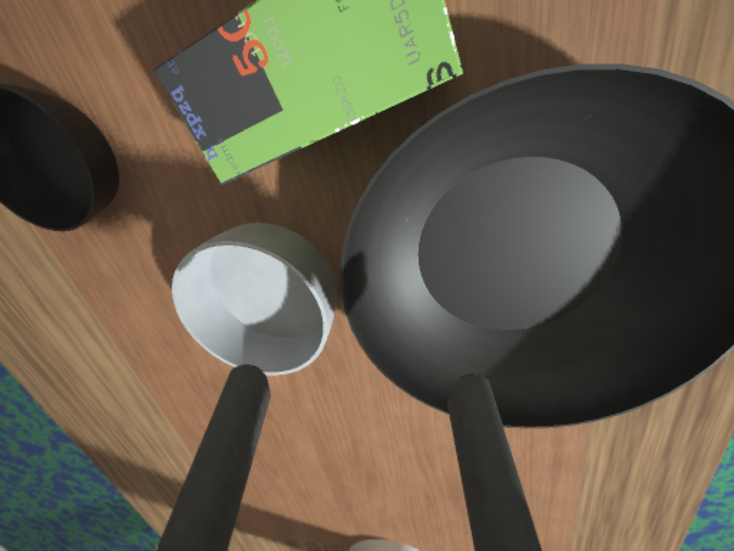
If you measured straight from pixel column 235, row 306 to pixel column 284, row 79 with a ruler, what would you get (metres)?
0.146

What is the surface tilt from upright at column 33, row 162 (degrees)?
90

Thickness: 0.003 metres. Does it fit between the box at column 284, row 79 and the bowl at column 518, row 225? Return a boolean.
True

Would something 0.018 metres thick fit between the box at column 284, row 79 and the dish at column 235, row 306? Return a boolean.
True

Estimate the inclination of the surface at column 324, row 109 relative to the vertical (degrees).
90

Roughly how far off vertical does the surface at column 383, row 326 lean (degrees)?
34

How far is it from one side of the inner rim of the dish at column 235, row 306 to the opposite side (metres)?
0.080

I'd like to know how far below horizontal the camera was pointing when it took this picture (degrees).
59

